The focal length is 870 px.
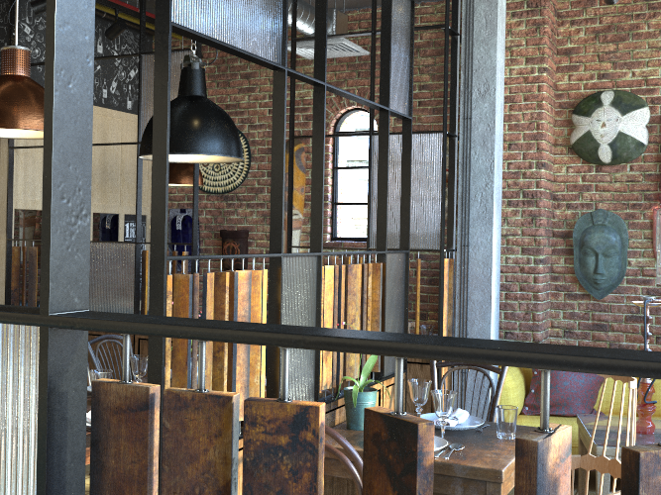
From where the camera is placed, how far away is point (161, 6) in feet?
7.98

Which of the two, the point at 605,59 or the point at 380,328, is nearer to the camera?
the point at 380,328

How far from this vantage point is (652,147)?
613 cm

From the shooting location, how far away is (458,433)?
348 cm

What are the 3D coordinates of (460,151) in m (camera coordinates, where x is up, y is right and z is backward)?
(0.56, 0.75, -5.12)

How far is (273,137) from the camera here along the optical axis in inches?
122

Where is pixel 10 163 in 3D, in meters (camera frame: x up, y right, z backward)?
(0.61, -2.32, -6.20)

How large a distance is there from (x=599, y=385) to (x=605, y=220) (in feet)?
3.90

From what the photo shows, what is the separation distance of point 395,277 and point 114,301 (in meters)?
2.38

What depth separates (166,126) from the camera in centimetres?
243

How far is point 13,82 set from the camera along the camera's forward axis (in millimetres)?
3083

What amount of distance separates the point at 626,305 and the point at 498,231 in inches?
61.9

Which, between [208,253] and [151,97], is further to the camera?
[208,253]

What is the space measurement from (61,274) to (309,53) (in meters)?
6.09

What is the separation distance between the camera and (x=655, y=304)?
4.55 meters

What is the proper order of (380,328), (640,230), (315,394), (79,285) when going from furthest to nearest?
(640,230)
(380,328)
(315,394)
(79,285)

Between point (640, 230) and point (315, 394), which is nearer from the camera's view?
point (315, 394)

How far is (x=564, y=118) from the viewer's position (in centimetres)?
637

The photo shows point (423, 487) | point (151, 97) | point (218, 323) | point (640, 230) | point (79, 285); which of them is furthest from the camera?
point (640, 230)

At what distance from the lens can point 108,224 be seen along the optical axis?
7.28m

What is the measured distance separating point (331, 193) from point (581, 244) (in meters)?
2.03

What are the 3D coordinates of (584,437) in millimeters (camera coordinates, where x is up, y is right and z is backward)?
(-1025, 1369, -4827)

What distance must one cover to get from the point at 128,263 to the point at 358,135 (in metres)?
1.83
